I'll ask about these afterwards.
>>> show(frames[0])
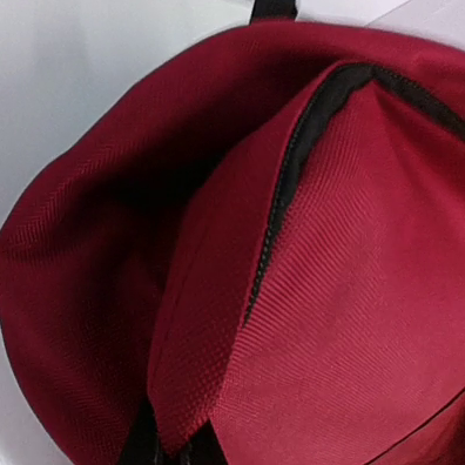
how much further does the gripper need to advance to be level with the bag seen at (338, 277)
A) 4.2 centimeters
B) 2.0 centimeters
A) 4.2 centimeters
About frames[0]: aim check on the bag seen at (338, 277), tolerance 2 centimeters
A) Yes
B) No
B) No
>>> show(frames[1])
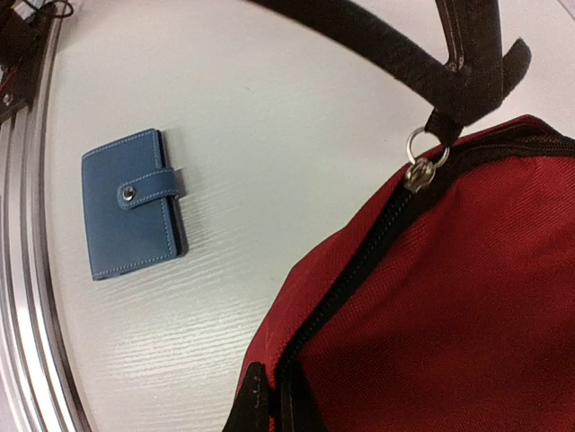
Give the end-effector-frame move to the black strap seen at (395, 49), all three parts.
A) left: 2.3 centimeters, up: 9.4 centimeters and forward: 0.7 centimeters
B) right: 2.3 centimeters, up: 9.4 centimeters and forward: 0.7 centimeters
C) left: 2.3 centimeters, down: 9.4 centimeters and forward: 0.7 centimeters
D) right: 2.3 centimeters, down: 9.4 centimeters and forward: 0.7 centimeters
B) right: 2.3 centimeters, up: 9.4 centimeters and forward: 0.7 centimeters
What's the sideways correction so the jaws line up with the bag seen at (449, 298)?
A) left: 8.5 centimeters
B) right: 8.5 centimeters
B) right: 8.5 centimeters
